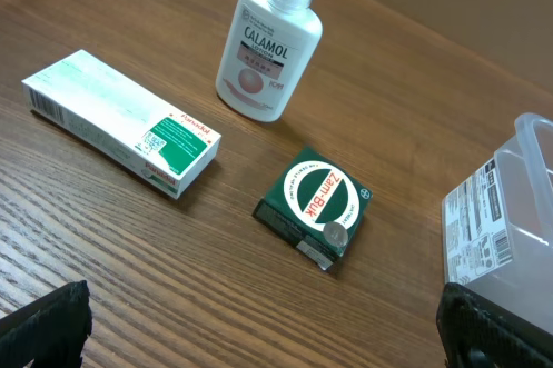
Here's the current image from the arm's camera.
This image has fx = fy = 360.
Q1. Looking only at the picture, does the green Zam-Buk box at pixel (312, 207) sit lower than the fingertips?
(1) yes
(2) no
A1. 2

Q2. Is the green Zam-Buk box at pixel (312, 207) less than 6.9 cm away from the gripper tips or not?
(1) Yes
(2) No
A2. 2

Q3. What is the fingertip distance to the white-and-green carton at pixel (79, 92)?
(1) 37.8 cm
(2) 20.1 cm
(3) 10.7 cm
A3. 2

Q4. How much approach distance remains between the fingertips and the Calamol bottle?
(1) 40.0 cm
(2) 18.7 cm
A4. 2

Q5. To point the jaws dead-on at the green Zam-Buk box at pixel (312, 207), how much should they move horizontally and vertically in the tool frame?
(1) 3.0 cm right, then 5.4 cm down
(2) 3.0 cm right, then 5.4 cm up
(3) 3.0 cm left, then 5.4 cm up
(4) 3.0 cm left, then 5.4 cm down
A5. 1

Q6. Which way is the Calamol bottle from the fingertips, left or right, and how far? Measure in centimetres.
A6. 0.7 cm right

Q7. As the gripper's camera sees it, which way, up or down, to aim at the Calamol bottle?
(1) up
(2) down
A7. 1

